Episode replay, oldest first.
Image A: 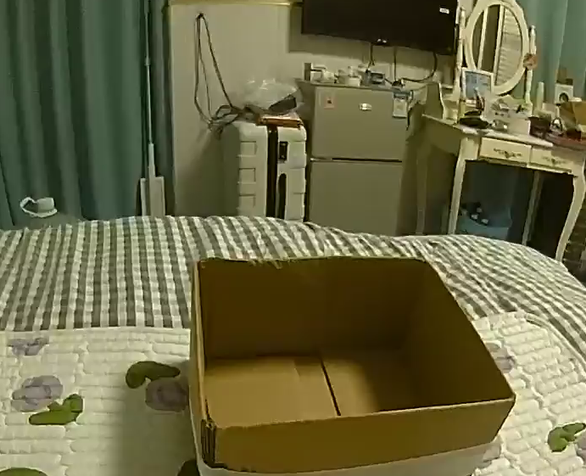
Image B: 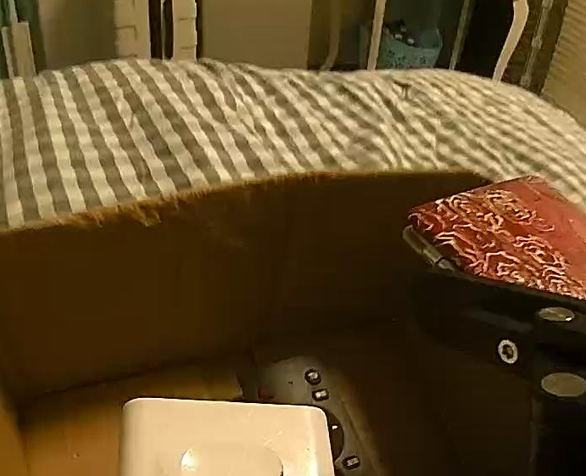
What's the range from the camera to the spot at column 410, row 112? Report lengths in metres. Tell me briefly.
The depth is 0.47 m.
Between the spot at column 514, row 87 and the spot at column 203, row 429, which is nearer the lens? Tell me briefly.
The spot at column 203, row 429 is closer to the camera.
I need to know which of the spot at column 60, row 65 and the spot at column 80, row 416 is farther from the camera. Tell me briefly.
That would be the spot at column 60, row 65.
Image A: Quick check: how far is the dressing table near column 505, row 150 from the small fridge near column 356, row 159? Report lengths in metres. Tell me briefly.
Approximately 0.65 m.
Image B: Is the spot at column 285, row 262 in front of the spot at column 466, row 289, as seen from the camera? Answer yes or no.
No
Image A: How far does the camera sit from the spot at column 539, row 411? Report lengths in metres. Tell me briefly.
0.45 m, roughly.
